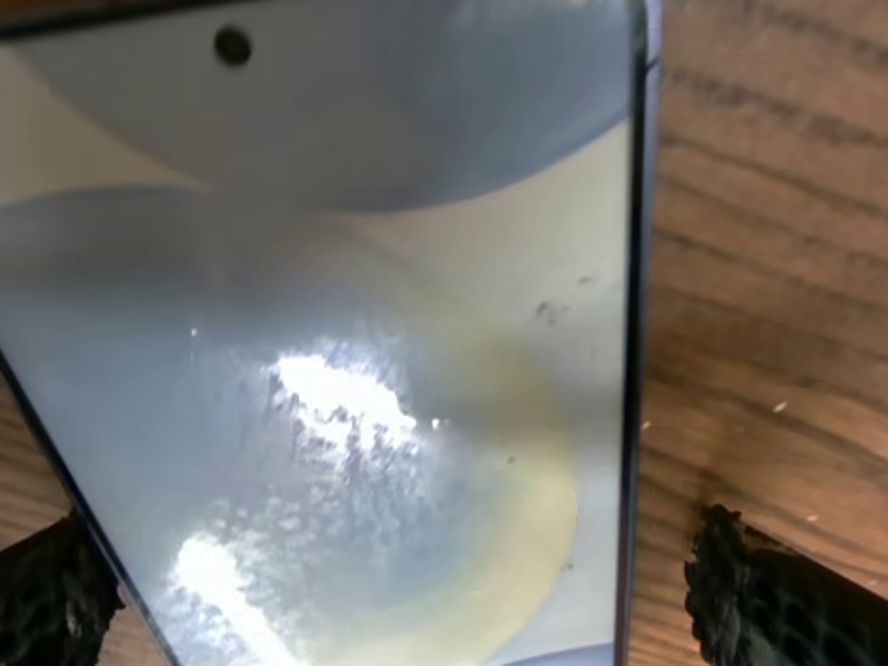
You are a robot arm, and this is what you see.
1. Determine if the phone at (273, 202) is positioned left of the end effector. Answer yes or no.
Yes.
